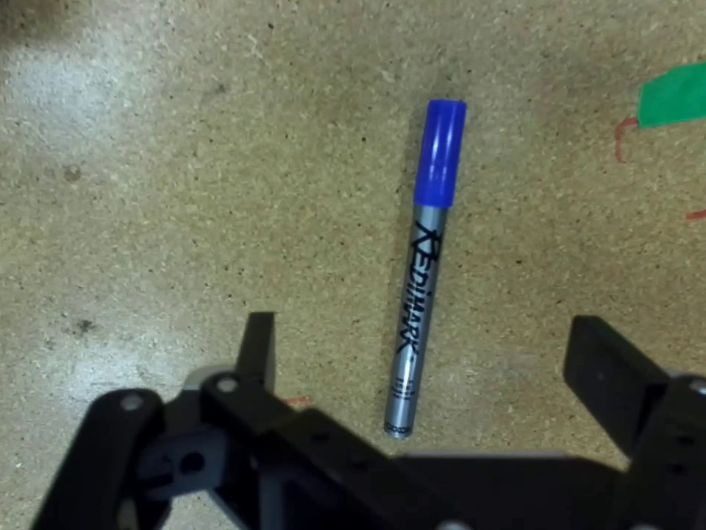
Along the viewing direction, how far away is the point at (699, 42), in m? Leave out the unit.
0.233
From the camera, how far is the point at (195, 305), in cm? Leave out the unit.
24.3
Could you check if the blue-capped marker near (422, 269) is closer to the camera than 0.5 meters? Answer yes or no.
Yes
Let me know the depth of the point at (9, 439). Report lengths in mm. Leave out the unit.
251
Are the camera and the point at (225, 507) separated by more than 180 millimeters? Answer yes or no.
No
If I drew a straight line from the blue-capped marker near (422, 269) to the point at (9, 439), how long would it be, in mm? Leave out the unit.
212
